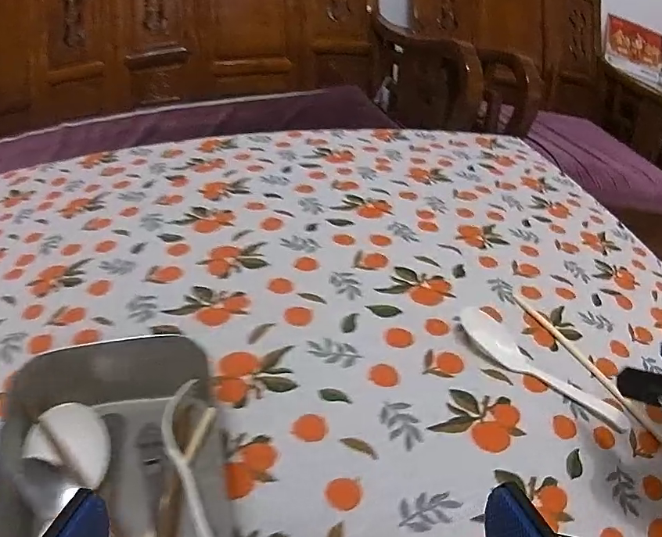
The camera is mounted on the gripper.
How far into the scene is point column 35, row 265, counting from the camera, in cm?

40.5

how much farther is point column 595, row 75 compared to point column 0, row 445
Measure in cm.

119.0

what depth is point column 12, row 23 at
Measure in cm.

98.0

